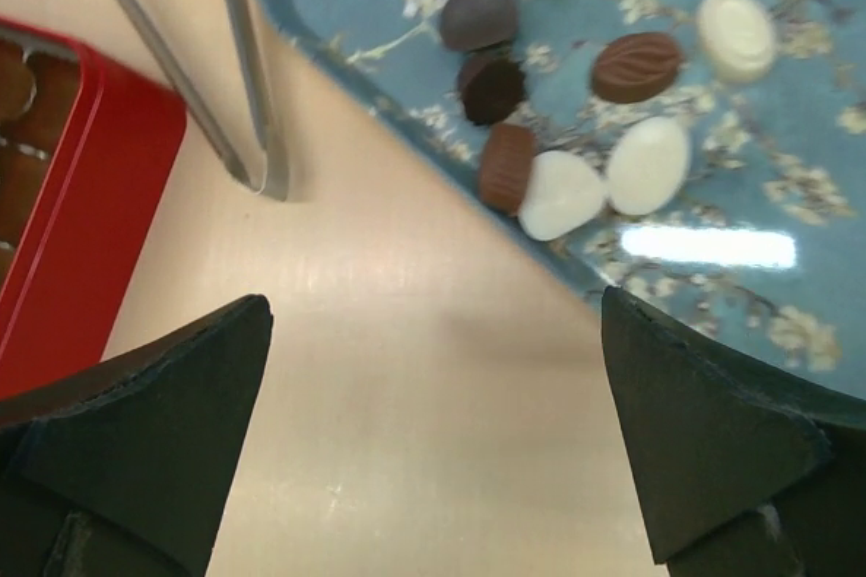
<question>To push the red gridded box at (60, 298) off the farther of the photo's left and right edges, which side of it do I poke, right or left?
Options: left | right</question>
<answer>left</answer>
<question>Poking the red gridded box at (60, 298) so it moves away from the image's vertical centre line: left or right side?
Options: right | left</question>
<answer>right</answer>
